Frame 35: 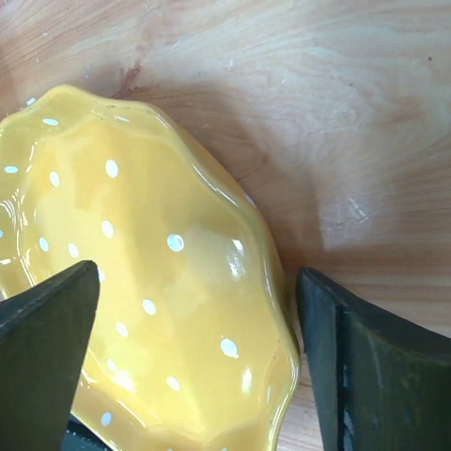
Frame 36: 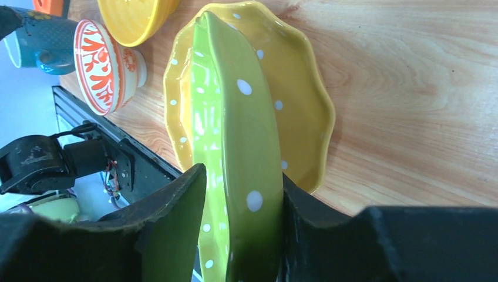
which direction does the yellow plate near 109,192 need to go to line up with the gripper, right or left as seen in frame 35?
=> right
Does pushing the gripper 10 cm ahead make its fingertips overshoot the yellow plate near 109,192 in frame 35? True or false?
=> true
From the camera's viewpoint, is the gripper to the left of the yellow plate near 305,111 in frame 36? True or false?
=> true
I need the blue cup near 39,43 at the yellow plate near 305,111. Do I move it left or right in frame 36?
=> right
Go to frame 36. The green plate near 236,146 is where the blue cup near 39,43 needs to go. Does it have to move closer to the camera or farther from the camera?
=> closer
